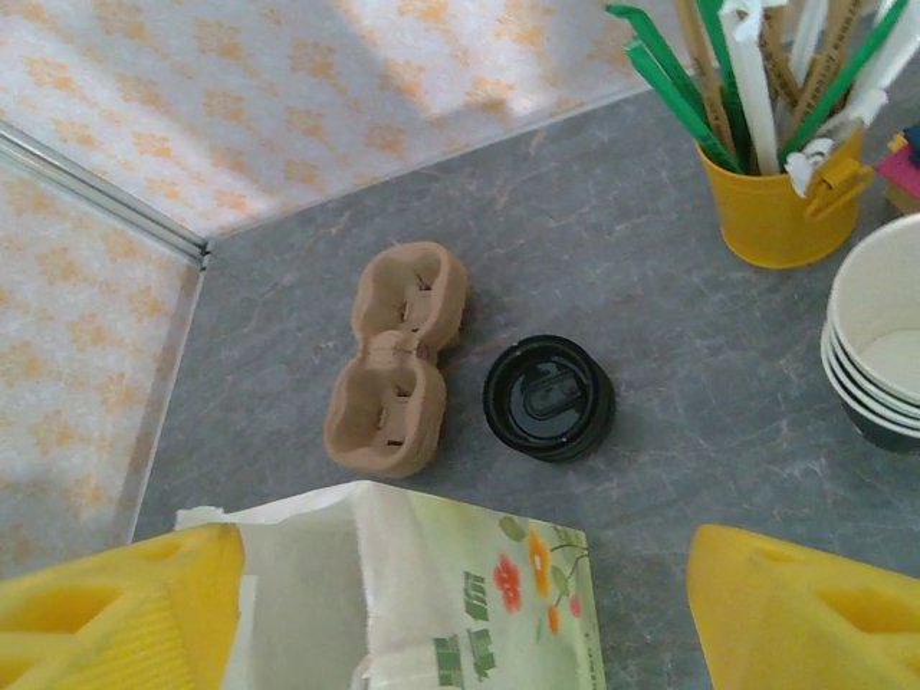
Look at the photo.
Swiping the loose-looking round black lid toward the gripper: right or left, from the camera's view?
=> Left.
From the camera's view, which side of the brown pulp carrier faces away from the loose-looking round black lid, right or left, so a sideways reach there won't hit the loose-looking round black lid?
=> Left.
